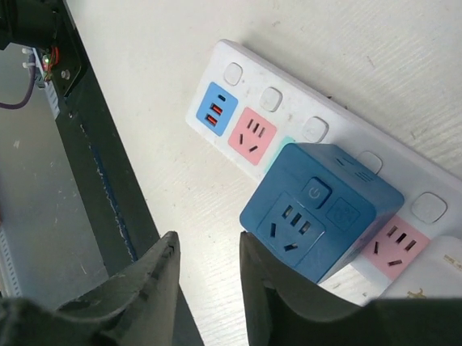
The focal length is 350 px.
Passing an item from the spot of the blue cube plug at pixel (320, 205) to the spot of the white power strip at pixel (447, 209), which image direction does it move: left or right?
right

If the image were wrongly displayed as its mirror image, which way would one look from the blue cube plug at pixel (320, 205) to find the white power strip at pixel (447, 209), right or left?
left

